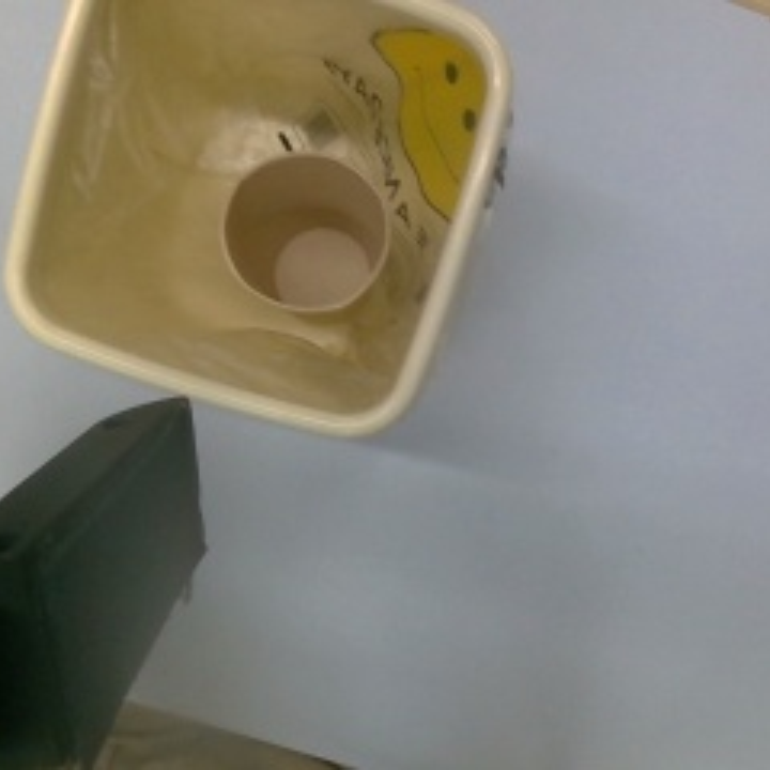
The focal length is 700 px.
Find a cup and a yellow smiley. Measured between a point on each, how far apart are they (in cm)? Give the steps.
Cup: pixel (306, 222), depth ≈ 38.2 cm
Yellow smiley: pixel (437, 72), depth ≈ 28.1 cm
Gap in the image plane ≈ 8.1 cm
Depth gap = 38.2 - 28.1 = 10.1 cm
Distance = sqrt(gap in the image plane^2 + depth gap^2) = sqrt(8.1^2 + 10.1^2) = 12.9 cm
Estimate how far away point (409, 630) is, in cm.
41.9
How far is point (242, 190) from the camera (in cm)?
33.1
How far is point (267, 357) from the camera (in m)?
0.305
